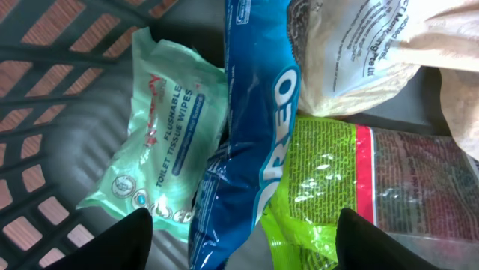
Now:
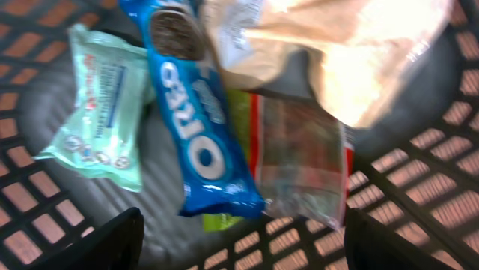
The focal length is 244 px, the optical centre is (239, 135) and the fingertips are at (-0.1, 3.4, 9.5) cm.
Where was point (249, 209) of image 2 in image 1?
out of view
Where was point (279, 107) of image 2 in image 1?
[393, 142]
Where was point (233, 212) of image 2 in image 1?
out of view
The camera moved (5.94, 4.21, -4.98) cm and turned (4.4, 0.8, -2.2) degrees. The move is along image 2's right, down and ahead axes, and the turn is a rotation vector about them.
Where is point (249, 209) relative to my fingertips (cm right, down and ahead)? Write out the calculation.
In image 1: out of view, so can't triangulate
Estimated depth ≈ 16.9 cm
Right of the camera = (x - centre x) * depth / focal length = (249 - 239) * 16.9 / 244 = 0.7 cm
Down from the camera = (y - centre y) * depth / focal length = (209 - 135) * 16.9 / 244 = 5.1 cm
From the fingertips = (right, down, depth) - fingertips = (0.7, 5.1, 16.9) - (-0.1, 3.4, 9.5) = (0.8, 1.7, 7.4) cm
Would closing now pinch that exact spot? no
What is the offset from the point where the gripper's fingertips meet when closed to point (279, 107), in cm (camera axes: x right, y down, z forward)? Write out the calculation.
In image 1: (393, 142)
Lens distortion: small
Without the rotation = (393, 142) rotated by (-4.4, -0.8, 2.2) degrees = (388, 167)
Disparity in x = 388 - 279 = 109 px
Pixels from centre = 388 - 239 = 149 px
Depth = (focal length * move right - pixels from centre * move ahead) / disparity = (244 * 5.94 - 149 * (-4.98)) / 109 = (1449.36 - (-742.02)) / 109 = 2191.38 / 109 = 20.1 cm
Right of the camera = (x - centre x) * depth / focal length = (279 - 239) * 20.1 / 244 = 3.3 cm
Down from the camera = (y - centre y) * depth / focal length = (107 - 135) * 20.1 / 244 = -2.3 cm
From the fingertips = (right, down, depth) - fingertips = (3.3, -2.3, 20.1) - (-0.1, 3.4, 9.5) = (3.4, -5.7, 10.6) cm
Would closing now pinch that exact spot? no
